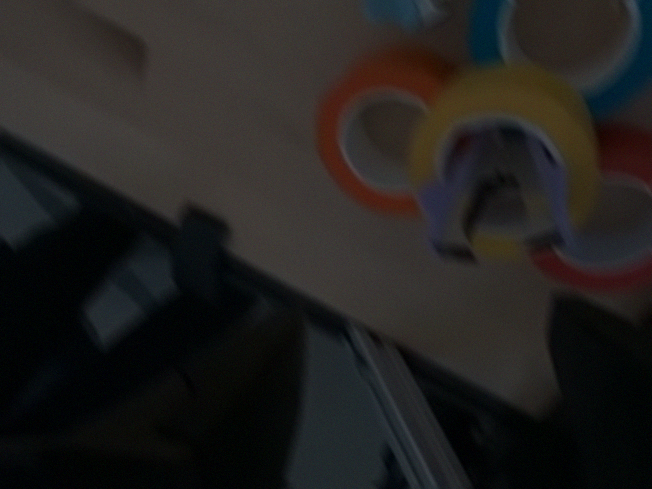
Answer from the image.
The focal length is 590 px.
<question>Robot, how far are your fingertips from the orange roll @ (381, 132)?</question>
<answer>Roughly 149 millimeters</answer>
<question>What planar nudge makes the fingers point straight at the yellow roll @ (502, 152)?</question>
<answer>31 millimeters to the right, 10 millimeters up</answer>
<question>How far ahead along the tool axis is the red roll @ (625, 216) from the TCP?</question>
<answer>Roughly 123 millimeters</answer>
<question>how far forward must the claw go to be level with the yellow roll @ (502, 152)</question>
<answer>Roughly 87 millimeters</answer>
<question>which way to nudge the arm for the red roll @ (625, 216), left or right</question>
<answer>Right</answer>
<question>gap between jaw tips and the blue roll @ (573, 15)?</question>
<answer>Roughly 141 millimeters</answer>
